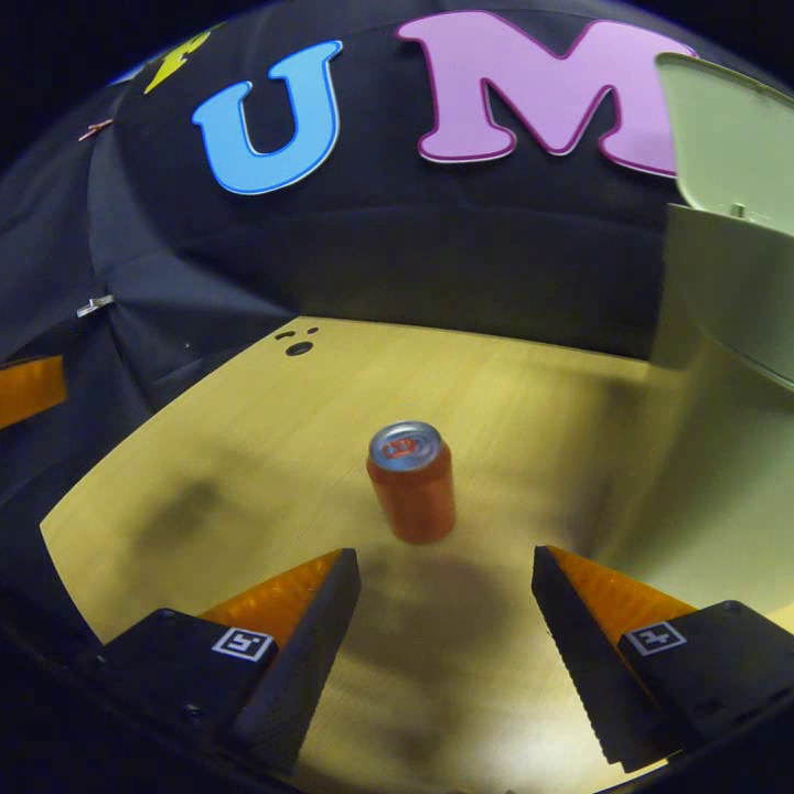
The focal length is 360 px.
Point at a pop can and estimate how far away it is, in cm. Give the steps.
Position in the image: (411, 481)
Edge pixels: (374, 486), (452, 480)
Apparent span = sqrt((452 - 374)^2 + (486 - 480)^2) = 78 px
True span: about 5.4 cm
Depth = focal length * true span / apparent span = 360 * 5.4 / 78 = 24.9 cm
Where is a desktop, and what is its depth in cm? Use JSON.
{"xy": [231, 474], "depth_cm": 37.7}
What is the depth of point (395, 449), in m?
0.238
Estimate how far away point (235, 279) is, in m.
0.632
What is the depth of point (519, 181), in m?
0.319
